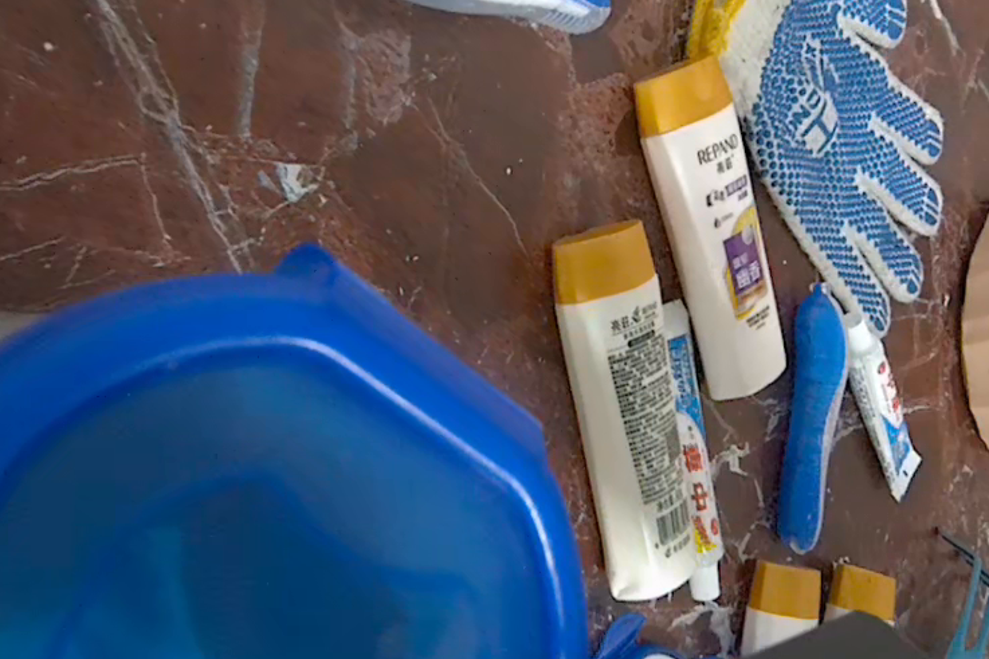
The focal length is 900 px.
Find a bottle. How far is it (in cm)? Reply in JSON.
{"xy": [685, 105], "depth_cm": 32.0}
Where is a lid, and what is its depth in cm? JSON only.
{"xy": [604, 261], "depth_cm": 29.3}
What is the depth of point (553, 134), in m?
0.31
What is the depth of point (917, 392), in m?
0.49
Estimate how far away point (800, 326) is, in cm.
40.0
